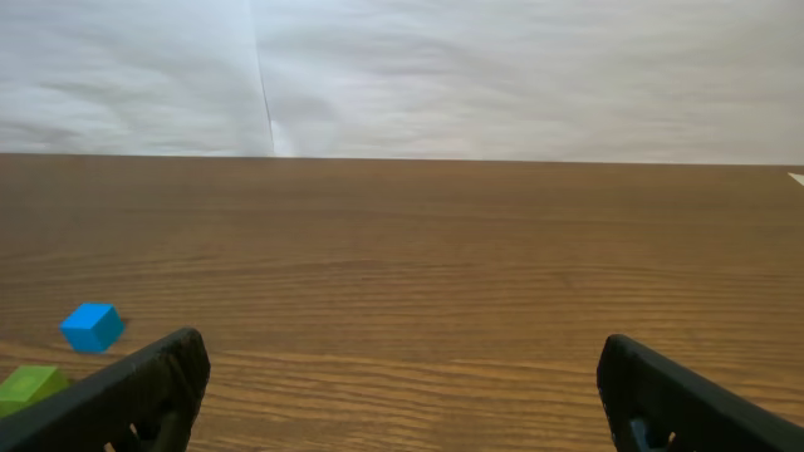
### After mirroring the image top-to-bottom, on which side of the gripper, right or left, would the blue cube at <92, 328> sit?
left

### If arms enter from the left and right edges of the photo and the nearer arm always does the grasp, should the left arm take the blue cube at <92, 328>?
yes

